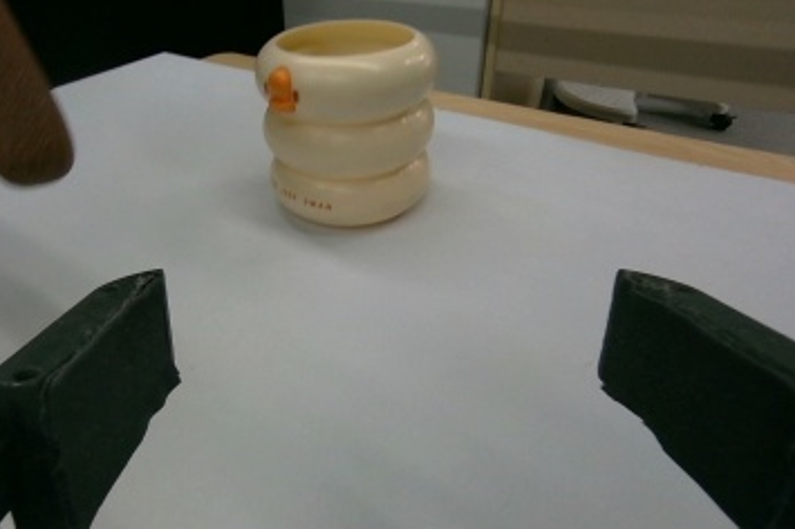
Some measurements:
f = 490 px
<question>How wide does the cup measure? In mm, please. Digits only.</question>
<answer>96</answer>
